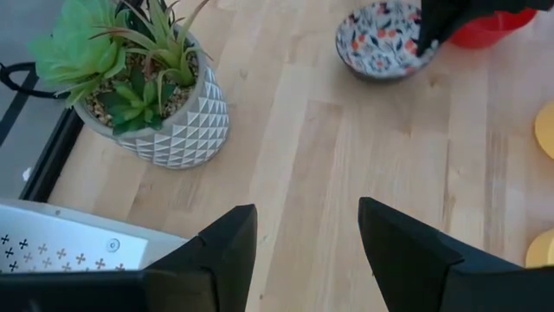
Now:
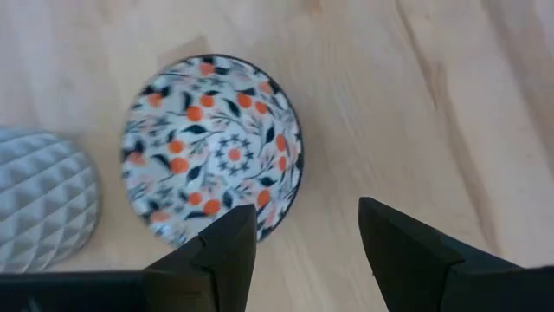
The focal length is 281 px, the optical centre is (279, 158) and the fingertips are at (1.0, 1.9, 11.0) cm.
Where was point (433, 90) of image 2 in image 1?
[444, 209]
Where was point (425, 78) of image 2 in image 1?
[444, 201]
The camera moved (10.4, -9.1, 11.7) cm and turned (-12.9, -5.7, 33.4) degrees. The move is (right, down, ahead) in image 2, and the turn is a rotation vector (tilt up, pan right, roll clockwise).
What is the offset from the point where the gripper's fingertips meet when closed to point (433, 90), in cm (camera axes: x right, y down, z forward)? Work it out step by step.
In image 1: (444, 209)
Lens distortion: small
Without the rotation = (444, 209) rotated by (12.9, 5.7, -33.4) degrees = (470, 33)
Shift in y = 33 - 90 = -57 px
Pixels from centre = 33 - 158 = -125 px
Depth = (focal length * move down - pixels from centre * move ahead) / shift = (281 * (-9.1) - (-125) * 11.7) / (-57) = (-2557.1 - (-1462.5)) / (-57) = -1094.6 / (-57) = 19.2 cm
Right of the camera = (x - centre x) * depth / focal length = (433 - 279) * 19.2 / 281 = 10.5 cm
Down from the camera = (y - centre y) * depth / focal length = (90 - 158) * 19.2 / 281 = -4.6 cm
From the fingertips = (right, down, depth) - fingertips = (10.5, -4.6, 19.2) - (1.0, 1.9, 11.0) = (9.5, -6.5, 8.2) cm
Would closing now pinch that exact spot? no
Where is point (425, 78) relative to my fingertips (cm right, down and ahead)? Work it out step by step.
In image 1: (444, 201)
Lens distortion: small
Without the rotation = (444, 201) rotated by (12.9, 5.7, -33.4) degrees = (466, 25)
Shift in y = 25 - 78 = -53 px
Pixels from centre = 25 - 158 = -133 px
Depth = (focal length * move down - pixels from centre * move ahead) / shift = (281 * (-9.1) - (-133) * 11.7) / (-53) = (-2557.1 - (-1556.1)) / (-53) = -1001 / (-53) = 18.9 cm
Right of the camera = (x - centre x) * depth / focal length = (425 - 279) * 18.9 / 281 = 9.8 cm
Down from the camera = (y - centre y) * depth / focal length = (78 - 158) * 18.9 / 281 = -5.4 cm
From the fingertips = (right, down, depth) - fingertips = (9.8, -5.4, 18.9) - (1.0, 1.9, 11.0) = (8.8, -7.3, 7.9) cm
Would closing now pinch that exact spot? no
